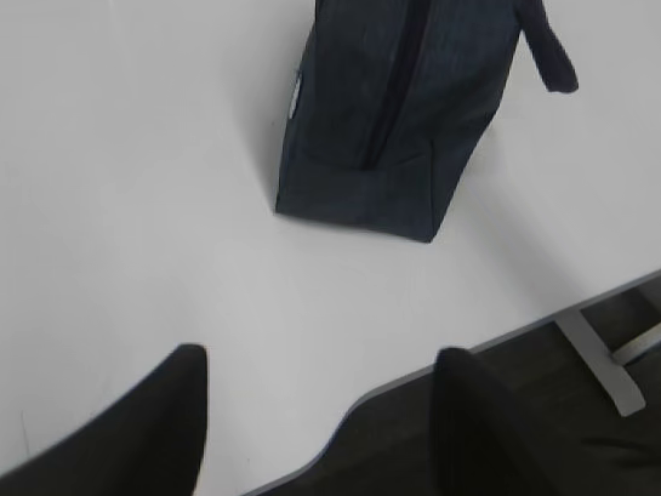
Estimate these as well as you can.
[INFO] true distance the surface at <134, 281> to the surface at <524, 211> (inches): 11.2
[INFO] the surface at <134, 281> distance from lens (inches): 15.7
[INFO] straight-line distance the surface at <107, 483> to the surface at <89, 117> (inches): 18.3
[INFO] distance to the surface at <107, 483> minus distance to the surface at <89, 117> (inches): -16.2
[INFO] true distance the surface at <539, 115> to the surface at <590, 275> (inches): 6.1
